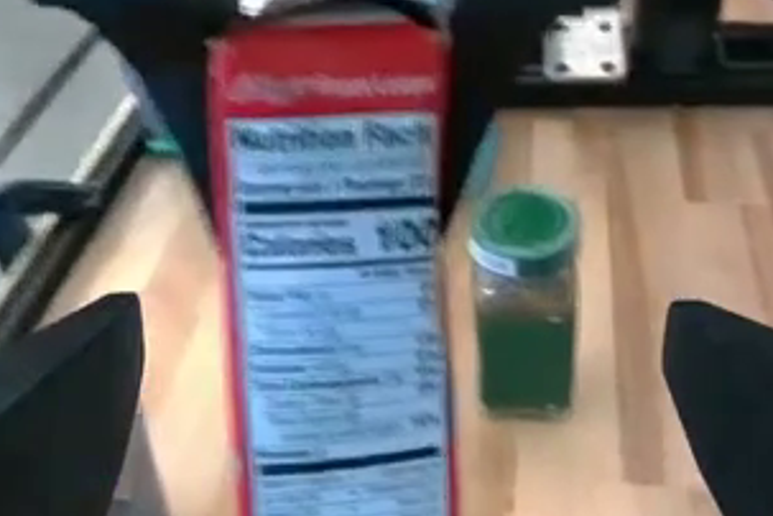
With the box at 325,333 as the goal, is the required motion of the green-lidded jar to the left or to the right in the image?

Left.

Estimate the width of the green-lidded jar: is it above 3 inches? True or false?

False.

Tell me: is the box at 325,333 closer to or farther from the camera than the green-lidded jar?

Closer.

